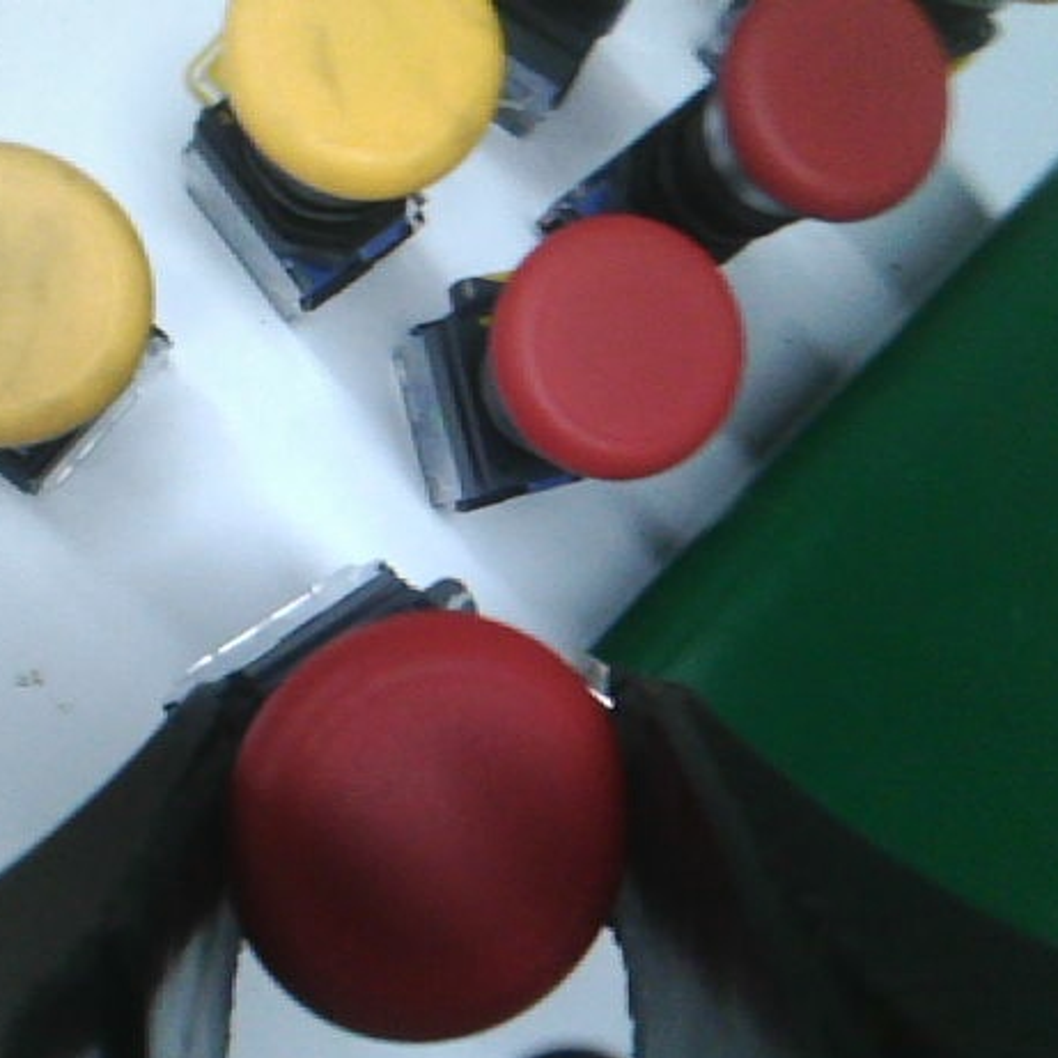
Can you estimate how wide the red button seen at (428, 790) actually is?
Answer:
3.8 centimetres
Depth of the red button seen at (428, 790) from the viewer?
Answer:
10.6 centimetres
